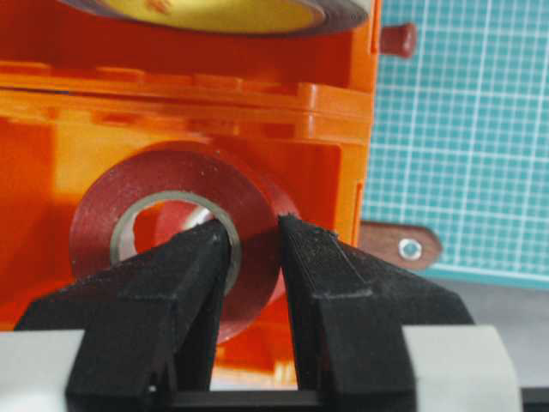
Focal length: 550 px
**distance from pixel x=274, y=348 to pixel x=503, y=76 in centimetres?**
33.8 centimetres.

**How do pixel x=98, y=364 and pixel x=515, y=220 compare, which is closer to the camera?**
Pixel x=98, y=364.

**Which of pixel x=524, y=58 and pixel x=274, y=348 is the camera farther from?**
Pixel x=524, y=58.

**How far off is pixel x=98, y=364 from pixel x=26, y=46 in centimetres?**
23.0 centimetres.

